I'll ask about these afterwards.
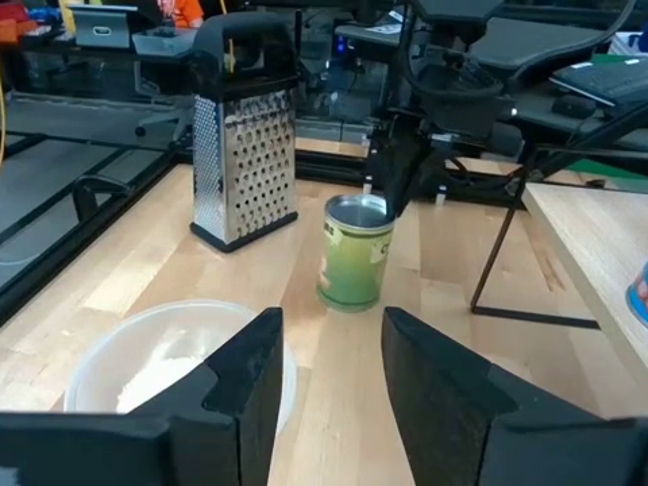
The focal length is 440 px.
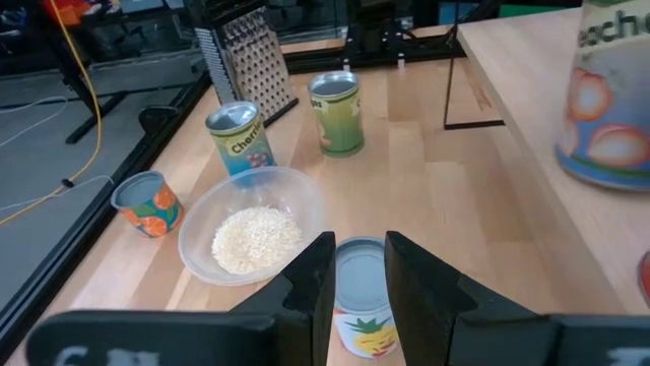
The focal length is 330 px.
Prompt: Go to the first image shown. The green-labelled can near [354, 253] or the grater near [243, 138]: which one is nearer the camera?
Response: the green-labelled can

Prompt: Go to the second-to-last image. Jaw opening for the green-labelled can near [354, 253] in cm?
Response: 5.8 cm

